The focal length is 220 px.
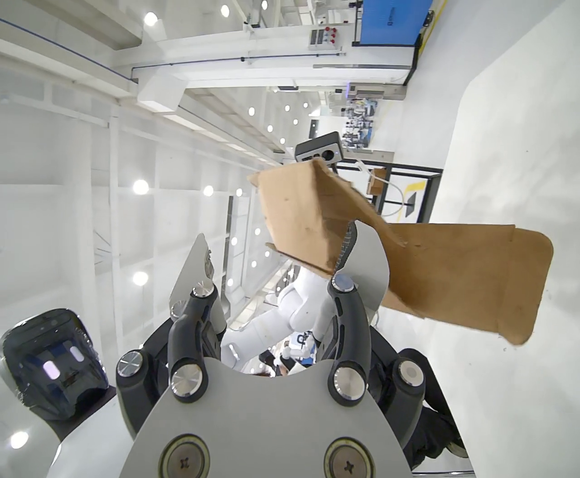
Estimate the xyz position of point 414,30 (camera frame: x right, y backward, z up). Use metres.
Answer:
(2.055, -2.764, 2.923)

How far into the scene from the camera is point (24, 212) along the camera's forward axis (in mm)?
2539

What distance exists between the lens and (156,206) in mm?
3812

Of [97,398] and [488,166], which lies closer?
[488,166]

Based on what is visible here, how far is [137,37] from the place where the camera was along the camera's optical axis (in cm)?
290.3

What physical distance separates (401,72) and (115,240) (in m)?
5.11

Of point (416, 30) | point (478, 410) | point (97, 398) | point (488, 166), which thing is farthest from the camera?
point (416, 30)

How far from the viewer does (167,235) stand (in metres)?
4.03

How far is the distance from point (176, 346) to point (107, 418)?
42.0 centimetres

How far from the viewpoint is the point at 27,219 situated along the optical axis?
2575mm

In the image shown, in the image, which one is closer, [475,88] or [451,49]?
[475,88]

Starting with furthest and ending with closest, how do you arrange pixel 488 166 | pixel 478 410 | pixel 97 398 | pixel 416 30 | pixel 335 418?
pixel 416 30 > pixel 97 398 > pixel 488 166 > pixel 478 410 > pixel 335 418

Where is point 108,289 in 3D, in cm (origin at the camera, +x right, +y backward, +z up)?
(-248.5, -332.2, -83.0)

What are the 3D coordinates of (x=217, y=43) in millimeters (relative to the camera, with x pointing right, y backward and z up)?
(-797, -3093, 2846)

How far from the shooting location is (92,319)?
317.2cm

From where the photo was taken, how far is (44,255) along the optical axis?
2.74 m

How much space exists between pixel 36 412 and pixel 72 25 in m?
4.33

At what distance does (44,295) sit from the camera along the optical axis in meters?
2.76

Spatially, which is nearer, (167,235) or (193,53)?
(193,53)

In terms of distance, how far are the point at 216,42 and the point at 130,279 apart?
3.89 metres

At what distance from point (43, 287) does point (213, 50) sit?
4026 millimetres

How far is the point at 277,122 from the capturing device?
5561 mm

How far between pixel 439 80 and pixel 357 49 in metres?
1.51
